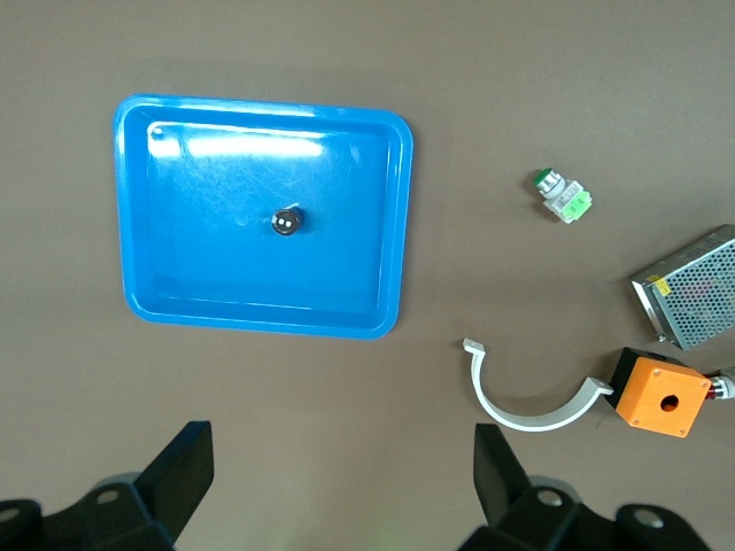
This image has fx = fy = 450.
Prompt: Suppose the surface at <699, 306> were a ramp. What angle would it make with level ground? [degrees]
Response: 1

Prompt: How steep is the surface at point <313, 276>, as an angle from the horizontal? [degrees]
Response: 0

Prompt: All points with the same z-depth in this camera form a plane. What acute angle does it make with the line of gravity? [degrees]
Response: 76

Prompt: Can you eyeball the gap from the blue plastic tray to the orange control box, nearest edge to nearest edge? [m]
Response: 0.285

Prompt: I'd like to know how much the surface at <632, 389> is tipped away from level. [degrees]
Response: 85

